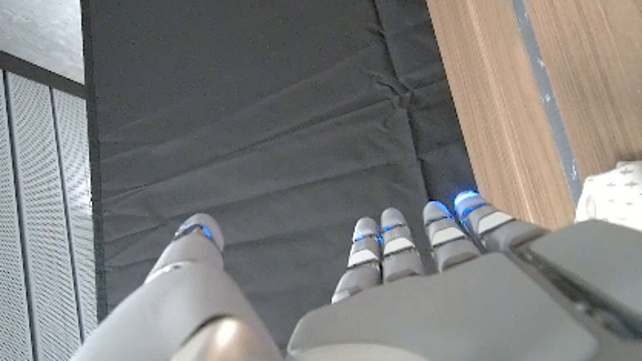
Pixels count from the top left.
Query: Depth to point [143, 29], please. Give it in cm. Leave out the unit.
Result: 87.4
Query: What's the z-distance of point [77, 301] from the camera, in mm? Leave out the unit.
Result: 1420
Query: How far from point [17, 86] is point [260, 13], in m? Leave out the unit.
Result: 1.334
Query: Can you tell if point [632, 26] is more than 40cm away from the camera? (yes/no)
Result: No.
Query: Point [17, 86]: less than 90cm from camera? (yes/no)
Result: No.
